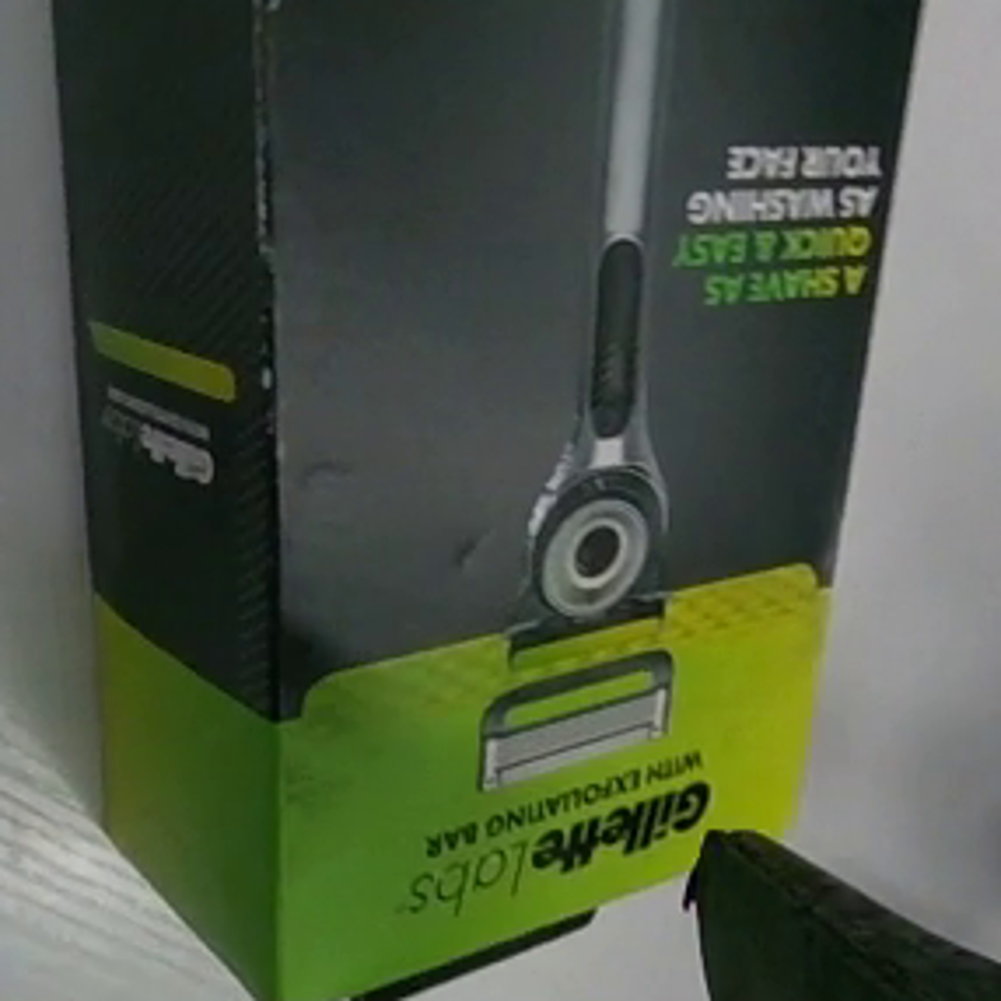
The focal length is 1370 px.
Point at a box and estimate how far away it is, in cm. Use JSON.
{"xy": [470, 376], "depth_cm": 15.4}
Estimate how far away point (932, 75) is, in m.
0.253
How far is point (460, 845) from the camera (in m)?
0.181
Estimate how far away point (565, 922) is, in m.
0.216
